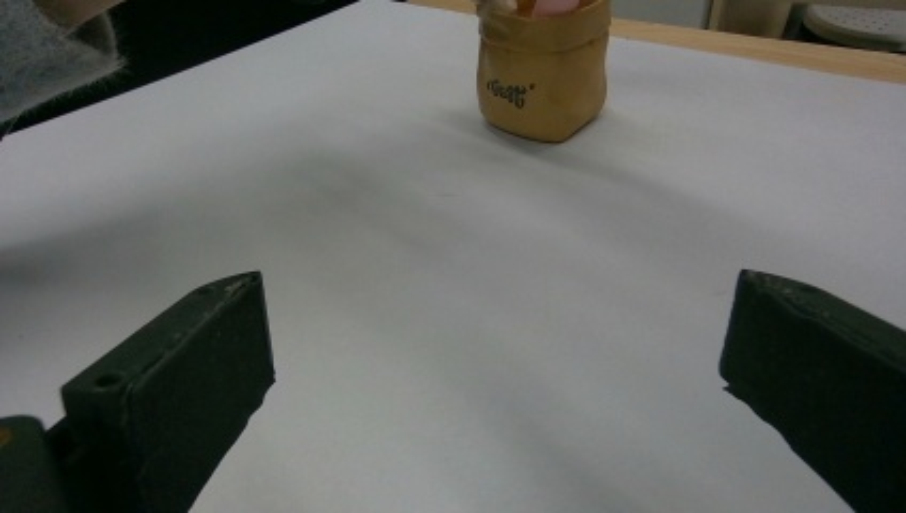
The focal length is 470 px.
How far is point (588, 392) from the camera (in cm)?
16.9
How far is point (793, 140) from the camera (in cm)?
26.1
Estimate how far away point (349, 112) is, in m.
0.384
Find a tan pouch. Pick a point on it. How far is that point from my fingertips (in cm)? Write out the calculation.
Where the fingertips would meet: pixel (489, 283), depth ≈ 11.2 cm
Tan pouch: pixel (543, 73), depth ≈ 26.6 cm
Forward = object depth − fingertip depth = 26.6 − 11.2 = 15.4 cm
Right of the fingertips ≈ 4.4 cm
Down from the fingertips ≈ -11.1 cm
Distance = √(forward² + right² + down²) = √(15.4² + 4.4² + (-11.1)²) = 19.5 cm
